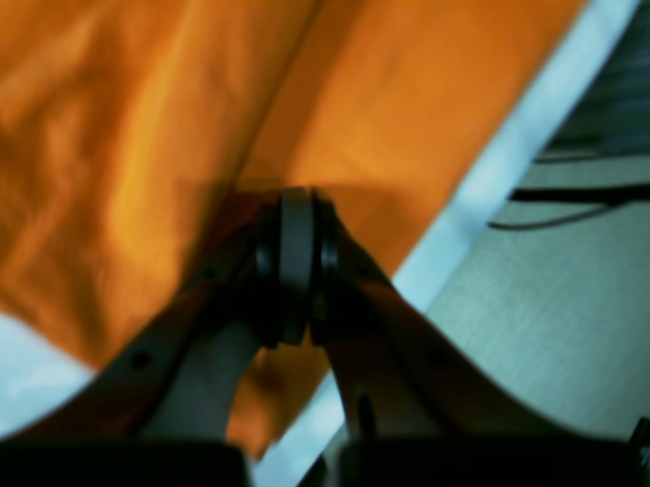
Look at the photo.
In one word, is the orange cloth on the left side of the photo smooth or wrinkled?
Wrinkled

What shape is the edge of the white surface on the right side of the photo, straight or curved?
The edge is straight and runs diagonally.

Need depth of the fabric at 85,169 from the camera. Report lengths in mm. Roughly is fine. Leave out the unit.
117

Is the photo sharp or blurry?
The photo is blurry, with soft edges throughout.

